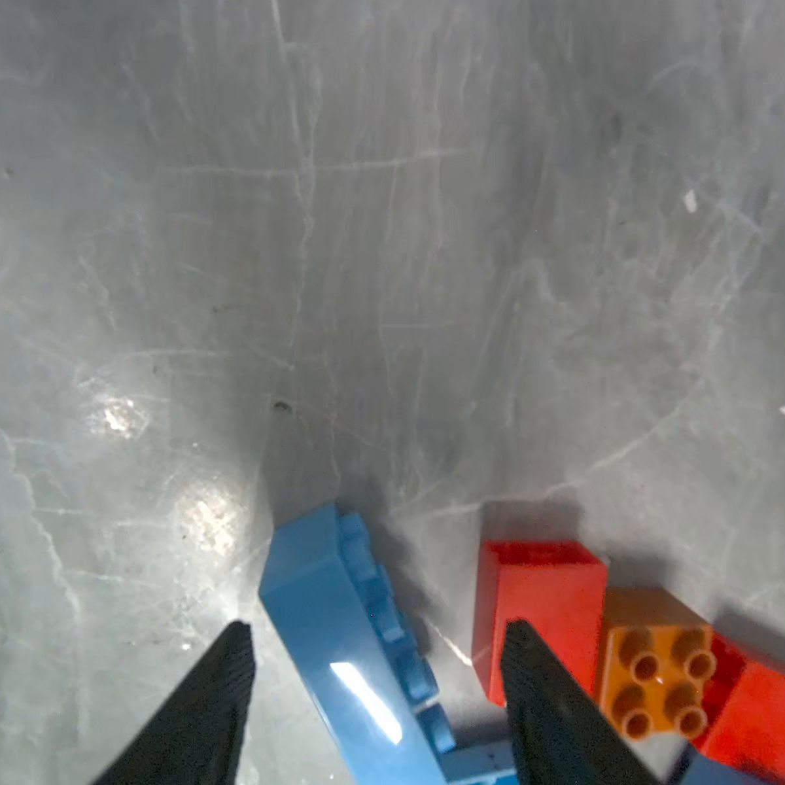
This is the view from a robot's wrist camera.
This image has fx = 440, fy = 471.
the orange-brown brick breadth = 3.3cm
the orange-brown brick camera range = 12.1cm
